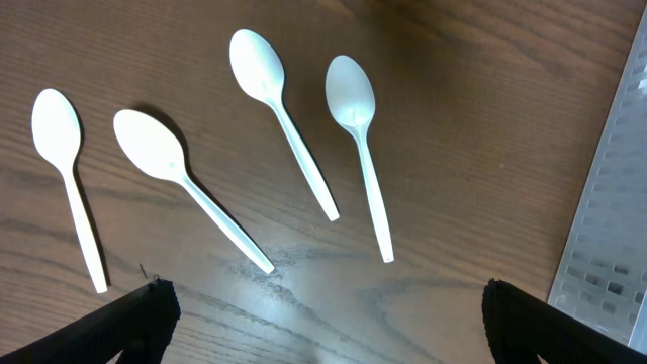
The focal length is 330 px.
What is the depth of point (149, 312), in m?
0.08
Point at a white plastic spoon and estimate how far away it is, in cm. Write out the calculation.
Pixel: (349, 90)
Endpoints: (339, 55), (391, 260)
Span in pixels = √((391 − 339)² + (260 − 55)²) = 211 px
Physical span ≈ 17.0 cm
Depth = focal length × physical span / span in pixels = 330 × 17.0 / 211 = 26.6 cm
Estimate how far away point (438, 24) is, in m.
0.26
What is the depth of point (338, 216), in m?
0.27
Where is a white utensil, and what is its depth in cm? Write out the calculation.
Pixel: (257, 66)
Endpoints: (238, 30), (333, 219)
Span in pixels = √((333 − 238)² + (219 − 30)²) = 212 px
Physical span ≈ 16.8 cm
Depth = focal length × physical span / span in pixels = 330 × 16.8 / 212 = 26.2 cm
